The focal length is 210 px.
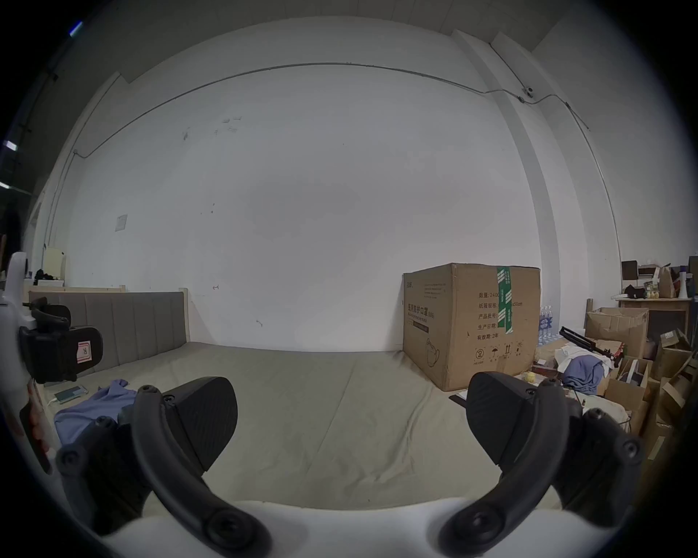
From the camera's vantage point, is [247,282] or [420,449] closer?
[420,449]

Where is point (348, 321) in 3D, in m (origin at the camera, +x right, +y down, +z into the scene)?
(0.001, 0.263, 1.271)

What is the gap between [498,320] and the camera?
2.242ft

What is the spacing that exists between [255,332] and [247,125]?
1669mm

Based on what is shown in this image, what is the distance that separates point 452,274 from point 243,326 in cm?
123.9

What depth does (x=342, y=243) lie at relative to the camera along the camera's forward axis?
1294 millimetres

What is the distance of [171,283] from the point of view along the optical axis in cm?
120.4

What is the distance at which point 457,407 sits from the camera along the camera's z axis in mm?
540

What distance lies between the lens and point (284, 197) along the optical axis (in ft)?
4.219

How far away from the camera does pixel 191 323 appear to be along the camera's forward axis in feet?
3.941

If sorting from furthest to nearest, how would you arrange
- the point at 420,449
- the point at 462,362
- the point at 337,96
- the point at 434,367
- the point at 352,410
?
the point at 337,96 > the point at 434,367 > the point at 462,362 > the point at 352,410 > the point at 420,449

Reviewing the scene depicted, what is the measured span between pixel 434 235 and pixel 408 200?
0.986 feet

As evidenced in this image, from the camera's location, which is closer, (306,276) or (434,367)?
(434,367)

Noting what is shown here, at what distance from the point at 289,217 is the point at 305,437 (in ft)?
3.982

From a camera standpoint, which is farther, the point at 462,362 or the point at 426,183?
the point at 426,183

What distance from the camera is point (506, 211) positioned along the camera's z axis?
136.3cm

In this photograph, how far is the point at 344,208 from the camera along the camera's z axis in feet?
4.276

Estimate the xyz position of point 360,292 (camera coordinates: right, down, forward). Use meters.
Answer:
(0.075, 0.084, 1.285)

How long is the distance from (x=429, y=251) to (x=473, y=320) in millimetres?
730

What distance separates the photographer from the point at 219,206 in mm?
1258

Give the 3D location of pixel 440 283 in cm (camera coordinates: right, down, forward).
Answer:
(37.0, 1.6, 78.0)

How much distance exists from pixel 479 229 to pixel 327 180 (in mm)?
1174

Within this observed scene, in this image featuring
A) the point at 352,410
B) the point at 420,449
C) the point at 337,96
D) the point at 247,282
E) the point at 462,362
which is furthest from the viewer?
the point at 337,96
